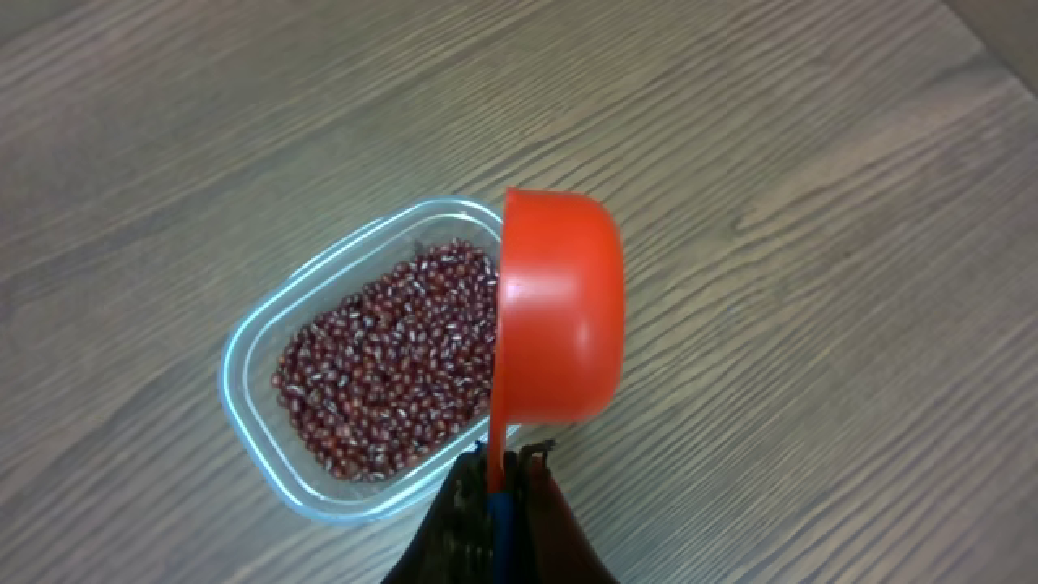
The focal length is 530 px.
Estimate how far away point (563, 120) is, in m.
0.354
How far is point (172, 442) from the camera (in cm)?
29.8
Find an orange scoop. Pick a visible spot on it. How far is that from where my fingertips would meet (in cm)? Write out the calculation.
Where the fingertips would meet: pixel (513, 482), depth: about 9.5 cm
Orange scoop: pixel (560, 286), depth: about 9.9 cm
Forward = object depth - fingertip depth = 9.9 - 9.5 = 0.4 cm
Right of the fingertips: about 0.9 cm
Down from the fingertips: about -3.5 cm
Distance = sqrt(forward^2 + right^2 + down^2) = sqrt(0.4^2 + 0.9^2 + (-3.5)^2) = 3.6 cm
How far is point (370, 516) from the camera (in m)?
0.229
